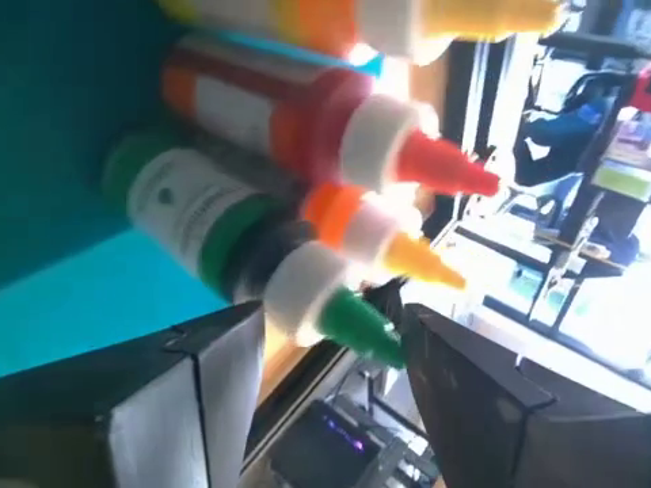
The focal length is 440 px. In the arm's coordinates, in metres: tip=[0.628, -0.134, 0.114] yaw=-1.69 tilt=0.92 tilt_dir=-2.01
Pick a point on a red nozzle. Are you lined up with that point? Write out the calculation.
Red nozzle: pixel (441, 163)
Going straight down, the gripper lands at: (255, 275)
Error right in the picture: about 0.041 m
Error up in the picture: about 0.028 m
Picture right, in the arm's axes = (cos(yaw), sin(yaw)) = (cos(-1.69), sin(-1.69)) = (-0.119, -0.993)
Picture up, in the arm's axes = (-sin(yaw), cos(yaw)) = (0.993, -0.119)
Move = error right * picture right + error up * picture up = 0.041 * (-0.119, -0.993) + 0.028 * (0.993, -0.119) = (0.023, -0.044) m
New position = tip + move = (0.628, -0.134) + (0.023, -0.044) = (0.651, -0.178) m
Length of the move = sqrt(0.023^2 + (-0.044)^2) = 0.050 m
Lined up (within 0.02 m)? 0.050 >= 0.02, so no
